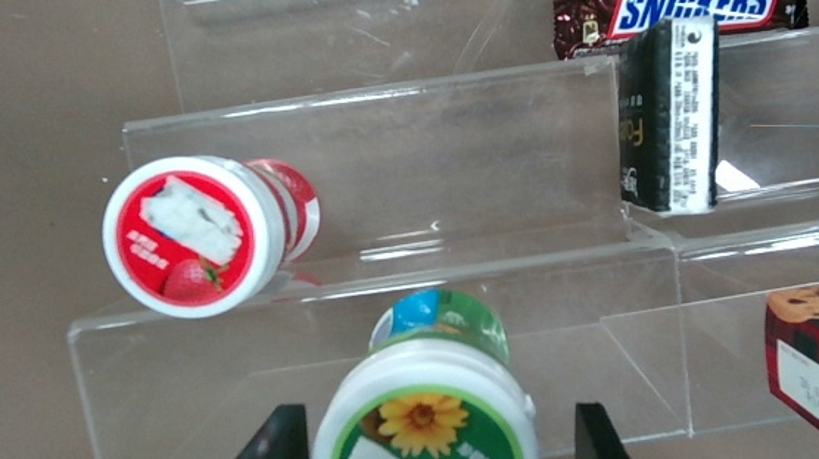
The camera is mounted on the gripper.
[request] Which horizontal direction in the image must a gripper holding the red gum canister at (201, 231) go to deliver it to the green gum at (427, 450), left or right?
[reply] right
[request] Would pushing the red gum canister at (201, 231) toward the gripper mean moving it rightward in the camera's view?
[reply] yes
